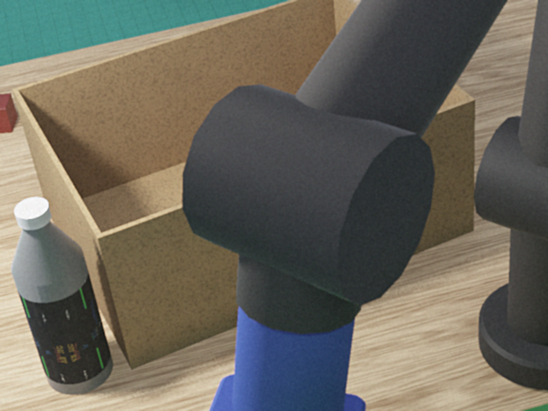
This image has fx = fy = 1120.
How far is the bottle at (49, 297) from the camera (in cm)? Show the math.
Actual span ≈ 6.6 cm
Edges: (22, 306), (91, 284)
Span in pixels = √((91 - 22)² + (306 - 284)²) = 72 px
Depth = focal length · actual span / span in pixels = 1120 · 6.6 / 72 = 102.7 cm
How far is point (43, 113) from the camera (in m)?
1.25
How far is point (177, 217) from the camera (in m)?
1.03
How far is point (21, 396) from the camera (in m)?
1.10
